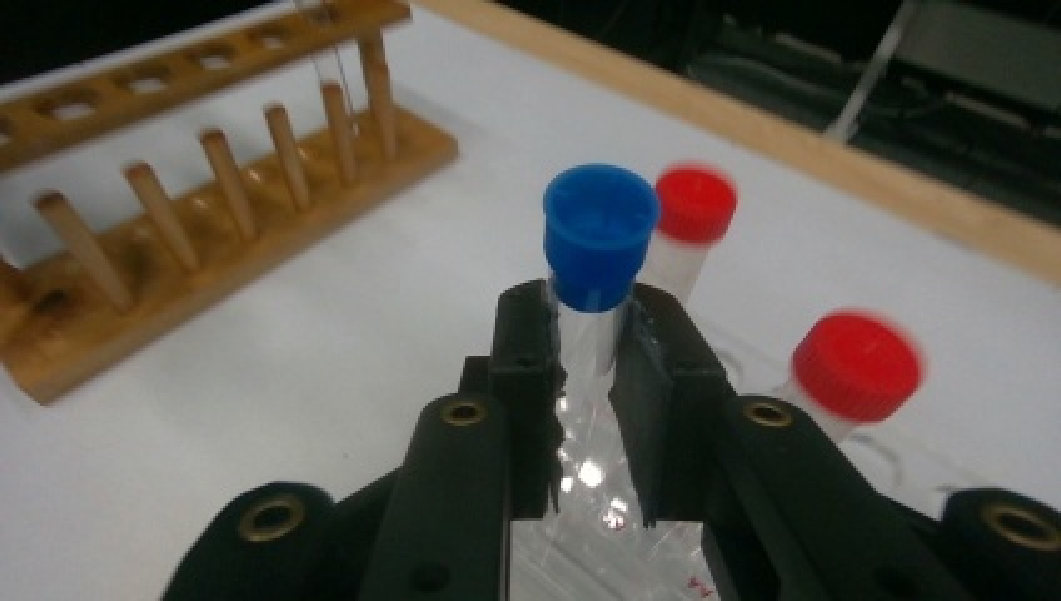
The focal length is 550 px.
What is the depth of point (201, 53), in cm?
25.0
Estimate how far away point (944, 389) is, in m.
0.255
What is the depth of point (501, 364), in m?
0.075
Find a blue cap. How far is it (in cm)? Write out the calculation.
Position in the image: (601, 236)
Opposite edges: (544, 237), (649, 237)
Size in pixels = 649 - 544 = 105 px
True size ~ 1.2 cm
Depth = focal length * true size / size in pixels = 550 * 1.2 / 105 = 6.3 cm
